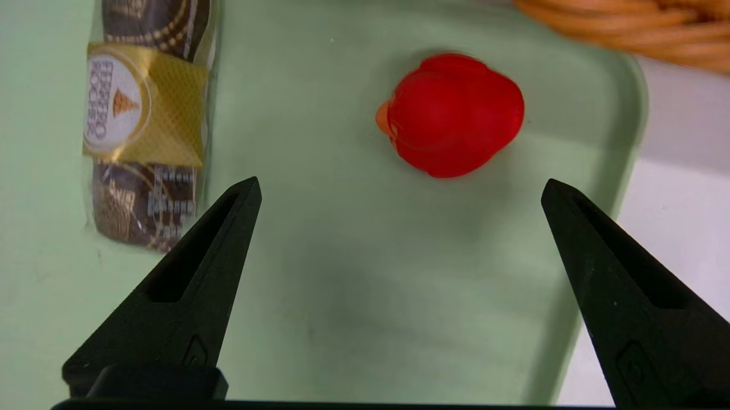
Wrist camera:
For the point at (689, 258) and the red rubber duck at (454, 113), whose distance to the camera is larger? From the camera's viewpoint, the farther of the point at (689, 258) and the red rubber duck at (454, 113) is the point at (689, 258).
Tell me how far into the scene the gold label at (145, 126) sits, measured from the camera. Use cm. Relative to the camera, the gold label at (145, 126) sits at a depth of 13.7 cm.
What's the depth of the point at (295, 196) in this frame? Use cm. In this image, the depth of the point at (295, 196) is roughly 16.7 cm.
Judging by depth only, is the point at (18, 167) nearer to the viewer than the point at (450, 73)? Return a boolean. false
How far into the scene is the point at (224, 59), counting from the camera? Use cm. The point at (224, 59) sits 16.4 cm from the camera.
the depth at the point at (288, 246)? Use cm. Looking through the camera, the point at (288, 246) is about 17.0 cm away.
